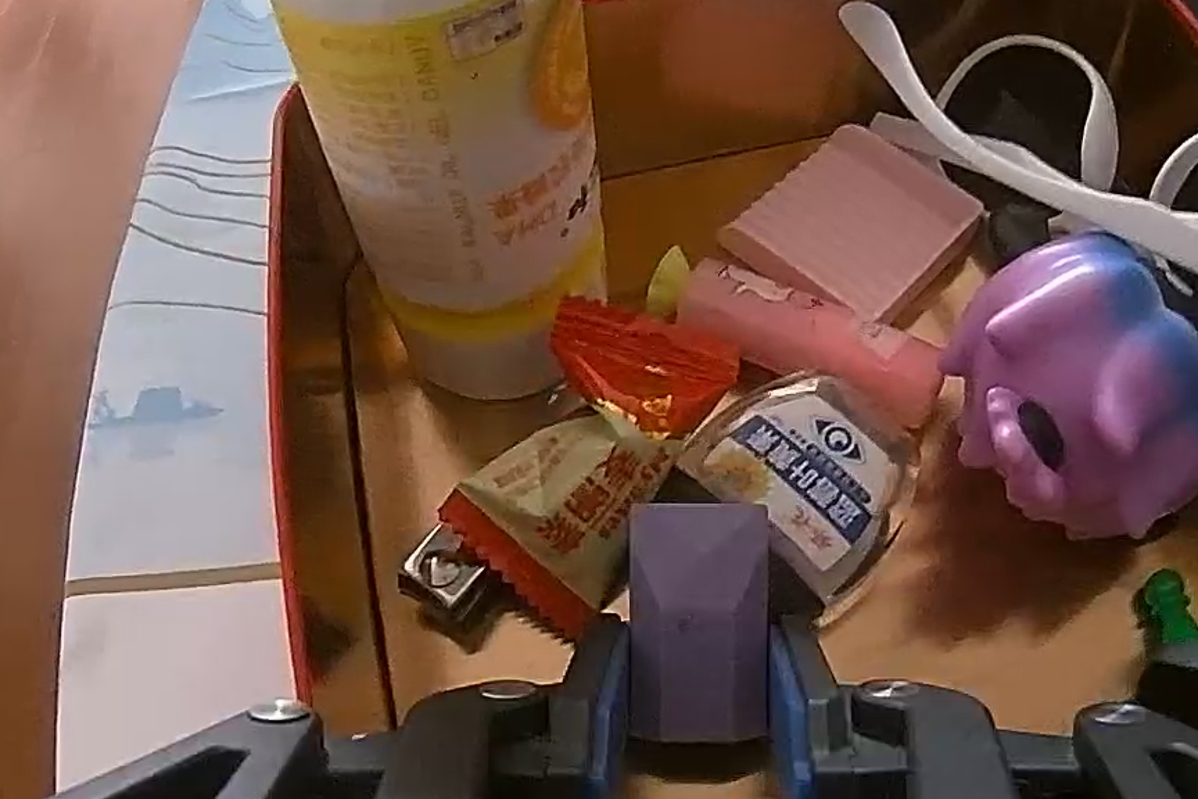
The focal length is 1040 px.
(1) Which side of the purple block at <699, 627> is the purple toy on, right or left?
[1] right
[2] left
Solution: 1
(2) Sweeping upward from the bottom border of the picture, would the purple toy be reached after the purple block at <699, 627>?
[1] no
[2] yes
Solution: 2
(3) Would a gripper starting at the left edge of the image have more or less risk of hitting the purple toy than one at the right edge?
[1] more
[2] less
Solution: 2
